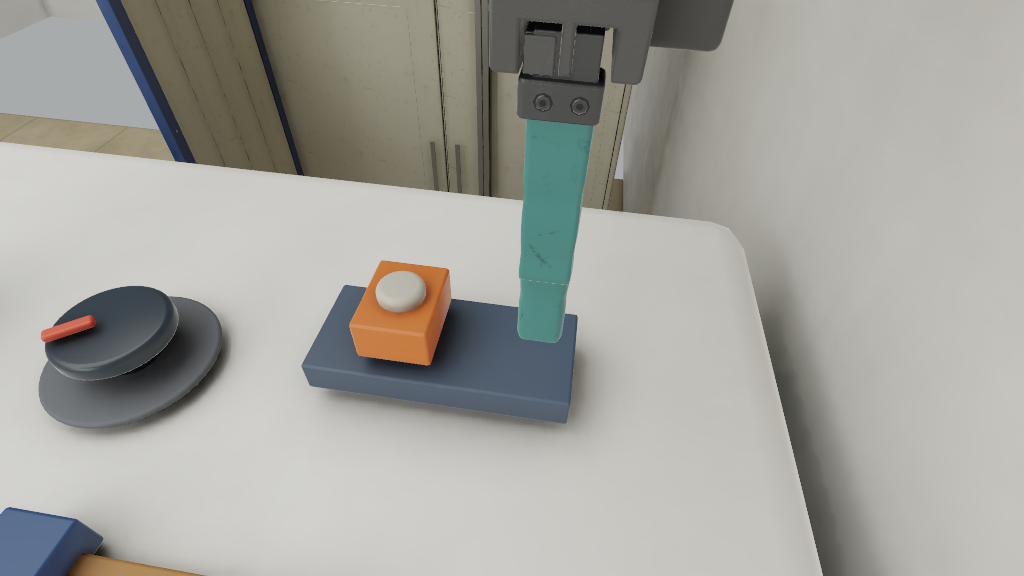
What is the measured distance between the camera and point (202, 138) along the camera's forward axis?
915mm

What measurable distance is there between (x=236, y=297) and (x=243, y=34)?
0.829 metres

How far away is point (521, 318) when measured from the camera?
0.665ft

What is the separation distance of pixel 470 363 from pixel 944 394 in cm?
26.2

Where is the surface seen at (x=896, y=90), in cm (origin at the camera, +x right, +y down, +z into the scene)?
(26.7, -13.7, 36.3)

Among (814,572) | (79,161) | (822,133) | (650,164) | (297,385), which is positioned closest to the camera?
(814,572)

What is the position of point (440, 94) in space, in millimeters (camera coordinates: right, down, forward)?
(-147, -397, 1073)

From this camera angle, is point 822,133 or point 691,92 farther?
point 691,92

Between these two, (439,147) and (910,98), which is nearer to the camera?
(910,98)

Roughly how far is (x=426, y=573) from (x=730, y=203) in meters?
0.612

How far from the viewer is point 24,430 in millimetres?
310

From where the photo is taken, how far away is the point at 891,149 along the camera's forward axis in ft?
1.183

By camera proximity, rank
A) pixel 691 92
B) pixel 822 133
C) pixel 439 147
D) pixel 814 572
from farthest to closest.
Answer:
pixel 439 147 → pixel 691 92 → pixel 822 133 → pixel 814 572

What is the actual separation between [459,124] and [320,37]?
0.313 m

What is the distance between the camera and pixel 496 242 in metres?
0.440

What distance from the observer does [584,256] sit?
431mm

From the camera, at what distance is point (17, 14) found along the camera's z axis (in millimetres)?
3114

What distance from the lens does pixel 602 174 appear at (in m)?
1.147

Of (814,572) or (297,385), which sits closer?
(814,572)

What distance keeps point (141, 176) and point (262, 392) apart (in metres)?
0.303

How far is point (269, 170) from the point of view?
1.129 metres

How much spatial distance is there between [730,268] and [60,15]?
14.756 feet

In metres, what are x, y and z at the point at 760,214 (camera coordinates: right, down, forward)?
(0.280, -0.083, 0.589)
